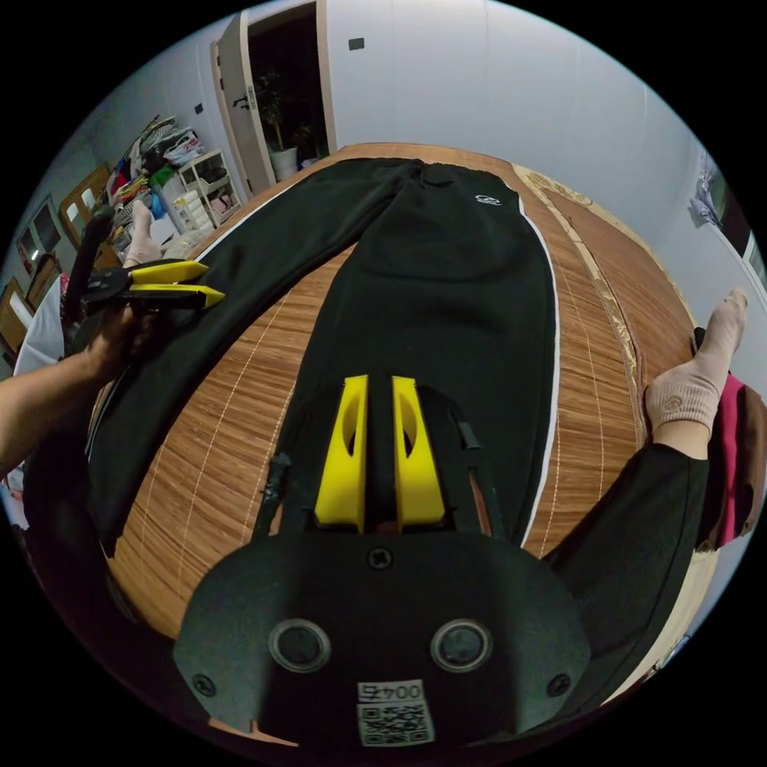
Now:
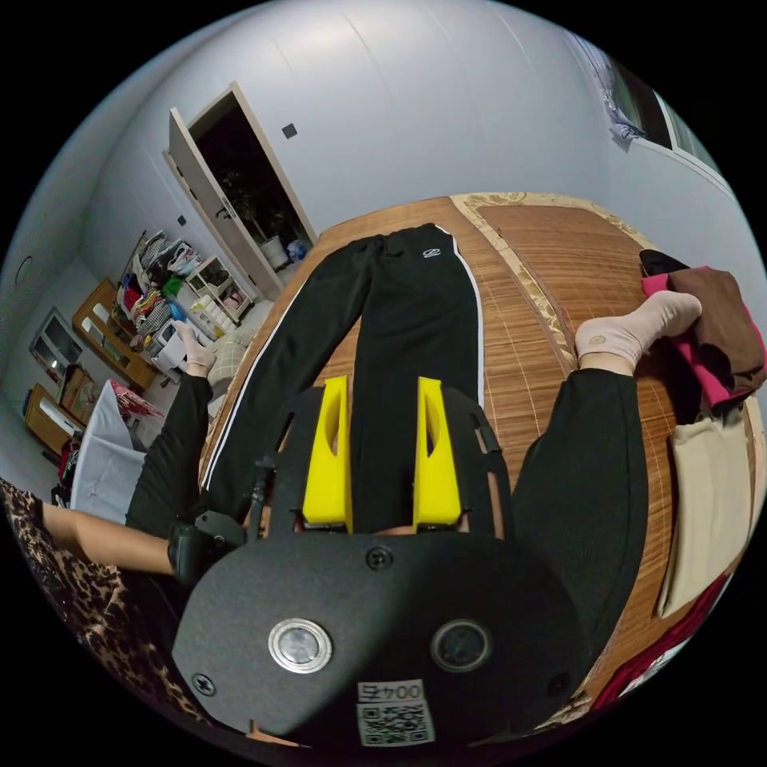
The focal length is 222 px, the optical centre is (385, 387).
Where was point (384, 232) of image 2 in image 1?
[426, 160]
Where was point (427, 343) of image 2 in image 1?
[471, 323]
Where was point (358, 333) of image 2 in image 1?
[343, 263]
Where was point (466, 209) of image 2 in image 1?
[529, 182]
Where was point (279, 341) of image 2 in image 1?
[225, 248]
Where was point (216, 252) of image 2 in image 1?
[222, 147]
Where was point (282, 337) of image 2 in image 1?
[231, 243]
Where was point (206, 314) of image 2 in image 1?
[187, 211]
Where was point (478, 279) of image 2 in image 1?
[552, 258]
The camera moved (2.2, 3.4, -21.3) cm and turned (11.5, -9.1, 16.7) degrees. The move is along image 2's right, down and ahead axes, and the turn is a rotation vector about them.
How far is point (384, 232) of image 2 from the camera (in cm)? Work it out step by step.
Same point in image 1: (426, 160)
Lens distortion: too large to triangulate
Estimated depth ~ 82.8 cm
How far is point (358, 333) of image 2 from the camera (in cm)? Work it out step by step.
Same point in image 1: (343, 263)
Lens distortion: too large to triangulate
Estimated depth ~ 50.7 cm
